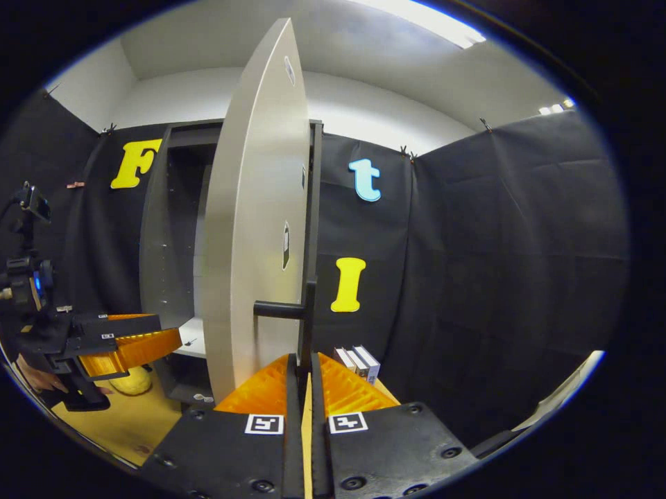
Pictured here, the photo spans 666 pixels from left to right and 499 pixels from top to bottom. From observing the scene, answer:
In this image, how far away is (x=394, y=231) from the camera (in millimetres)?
1067

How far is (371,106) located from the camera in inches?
51.55

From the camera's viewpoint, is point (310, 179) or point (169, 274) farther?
point (169, 274)

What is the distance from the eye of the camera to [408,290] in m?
1.02

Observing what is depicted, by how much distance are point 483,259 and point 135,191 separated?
1.47 m

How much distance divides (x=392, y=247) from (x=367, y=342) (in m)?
0.54

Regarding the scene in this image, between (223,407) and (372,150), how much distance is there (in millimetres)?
1253

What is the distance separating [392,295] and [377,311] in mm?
116

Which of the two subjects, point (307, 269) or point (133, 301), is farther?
point (133, 301)

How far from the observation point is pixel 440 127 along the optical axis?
1.58 m

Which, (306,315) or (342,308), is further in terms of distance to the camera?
(342,308)

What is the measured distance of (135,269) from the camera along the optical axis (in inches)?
25.63

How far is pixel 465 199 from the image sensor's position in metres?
0.82

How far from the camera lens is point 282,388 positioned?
0.09m

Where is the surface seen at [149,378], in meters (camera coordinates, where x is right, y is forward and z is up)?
(-0.612, 0.441, -0.516)

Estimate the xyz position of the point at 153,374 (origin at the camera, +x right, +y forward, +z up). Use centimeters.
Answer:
(-67.1, 51.5, -56.2)

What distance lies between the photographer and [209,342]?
89 millimetres
